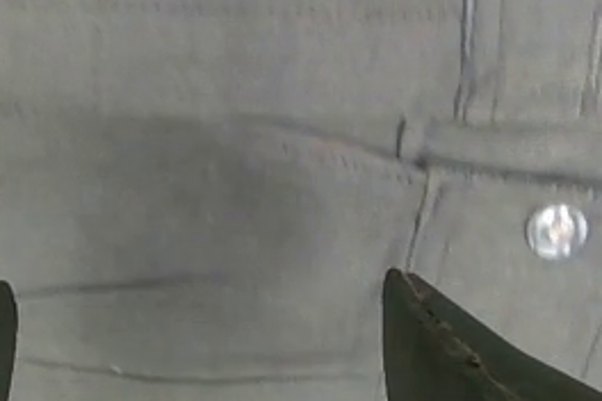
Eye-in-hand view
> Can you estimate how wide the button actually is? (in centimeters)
It's about 1.5 centimetres across.
